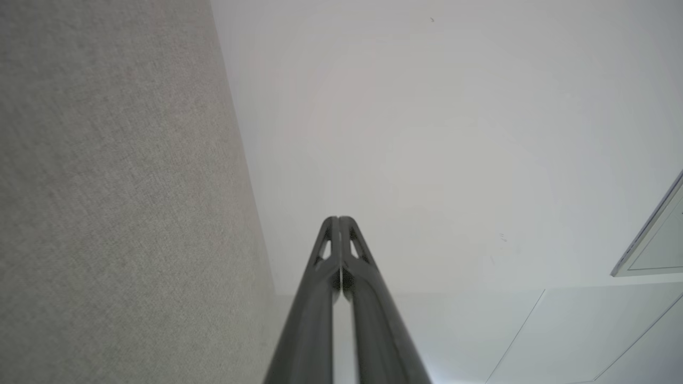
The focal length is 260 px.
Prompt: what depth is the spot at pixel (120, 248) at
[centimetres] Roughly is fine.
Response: 17 centimetres

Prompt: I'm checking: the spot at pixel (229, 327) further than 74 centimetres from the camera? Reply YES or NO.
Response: NO

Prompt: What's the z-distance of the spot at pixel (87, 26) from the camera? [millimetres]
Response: 148 millimetres

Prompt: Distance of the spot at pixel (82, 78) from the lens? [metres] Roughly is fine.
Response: 0.14 metres

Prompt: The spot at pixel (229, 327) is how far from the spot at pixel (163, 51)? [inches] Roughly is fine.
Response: 12 inches

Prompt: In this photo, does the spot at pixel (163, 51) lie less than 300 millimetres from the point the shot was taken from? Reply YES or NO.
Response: YES

